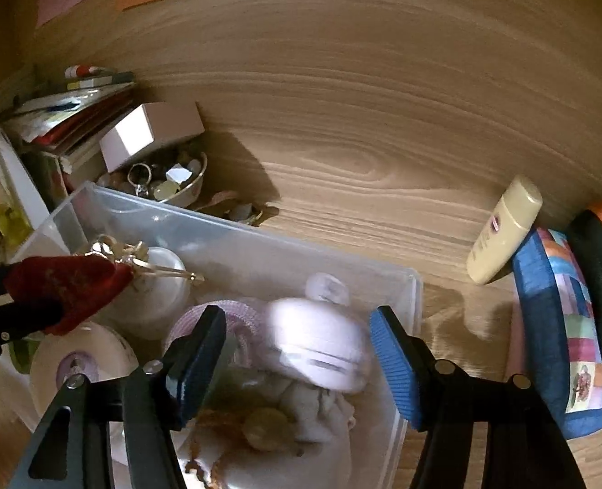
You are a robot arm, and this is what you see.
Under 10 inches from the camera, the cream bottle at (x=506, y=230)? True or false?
true
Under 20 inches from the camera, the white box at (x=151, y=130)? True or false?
true
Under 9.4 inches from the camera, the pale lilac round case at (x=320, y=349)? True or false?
true
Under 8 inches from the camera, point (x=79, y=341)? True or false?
true
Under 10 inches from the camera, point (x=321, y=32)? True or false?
true
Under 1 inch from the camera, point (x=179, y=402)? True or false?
false
